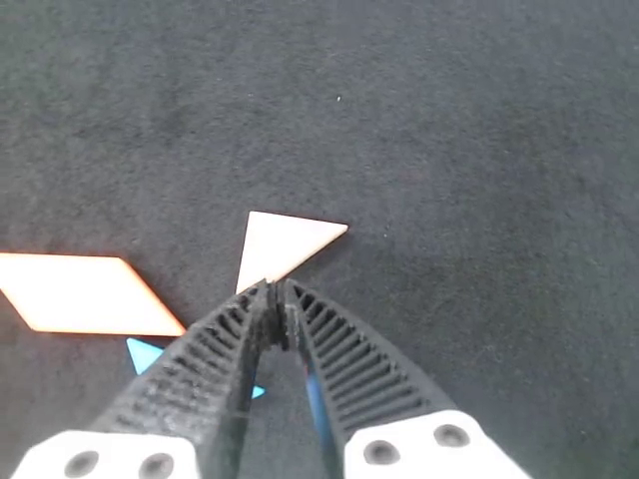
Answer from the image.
Measured in 3D, the distance from point (74,240) to the pale triangle near (282,242) is 7.5 cm.
The distance from the camera to the small blue triangle near (143,354) is 14.7 cm.
In this image, the depth of the pale triangle near (282,242) is roughly 15.9 cm.
Measured point to point, point (605,399) and the orange parallelogram near (85,294) are 18.0 cm apart.
The orange parallelogram near (85,294) sits 15.1 cm from the camera.
